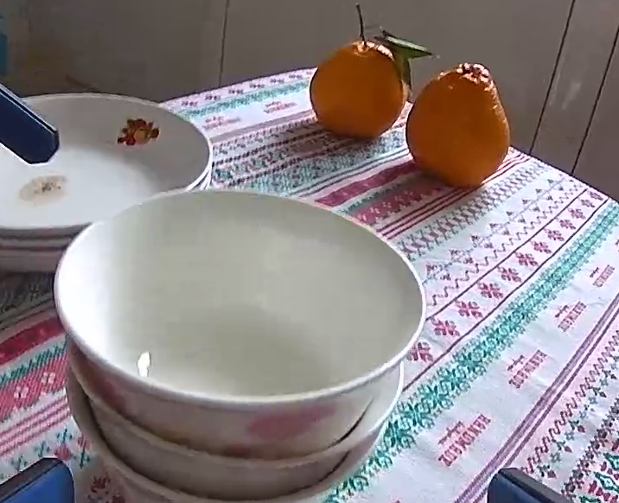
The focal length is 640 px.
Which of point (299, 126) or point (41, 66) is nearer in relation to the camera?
point (299, 126)

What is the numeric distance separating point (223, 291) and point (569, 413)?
19.0 centimetres

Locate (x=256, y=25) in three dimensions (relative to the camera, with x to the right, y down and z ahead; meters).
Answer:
(-0.115, -0.511, 1.388)

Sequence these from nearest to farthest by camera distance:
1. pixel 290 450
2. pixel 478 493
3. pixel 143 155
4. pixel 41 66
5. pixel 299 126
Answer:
pixel 290 450 < pixel 478 493 < pixel 143 155 < pixel 299 126 < pixel 41 66

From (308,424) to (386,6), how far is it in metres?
1.163

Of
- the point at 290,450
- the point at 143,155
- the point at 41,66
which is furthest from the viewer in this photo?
the point at 41,66

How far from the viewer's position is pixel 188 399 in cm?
14.7

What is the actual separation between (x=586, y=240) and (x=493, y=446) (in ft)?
0.819

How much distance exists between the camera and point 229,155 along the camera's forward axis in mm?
482

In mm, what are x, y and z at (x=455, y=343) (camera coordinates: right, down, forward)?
(78, 48, 336)

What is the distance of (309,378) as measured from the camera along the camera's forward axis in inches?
8.82

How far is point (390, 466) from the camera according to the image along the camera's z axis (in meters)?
0.260

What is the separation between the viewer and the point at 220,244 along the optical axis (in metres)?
0.237

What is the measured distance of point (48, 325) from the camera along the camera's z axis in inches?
11.72

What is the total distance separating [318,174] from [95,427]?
32.5 centimetres

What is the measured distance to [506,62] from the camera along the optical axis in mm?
1091

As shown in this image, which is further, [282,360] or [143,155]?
[143,155]

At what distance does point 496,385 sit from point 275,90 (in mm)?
389

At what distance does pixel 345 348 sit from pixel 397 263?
35 millimetres

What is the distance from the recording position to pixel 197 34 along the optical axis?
1.498 m

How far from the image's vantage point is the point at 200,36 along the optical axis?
58.89 inches

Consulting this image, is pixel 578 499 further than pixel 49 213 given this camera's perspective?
No

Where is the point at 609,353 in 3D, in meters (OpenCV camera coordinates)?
(0.179, 0.057, 0.351)
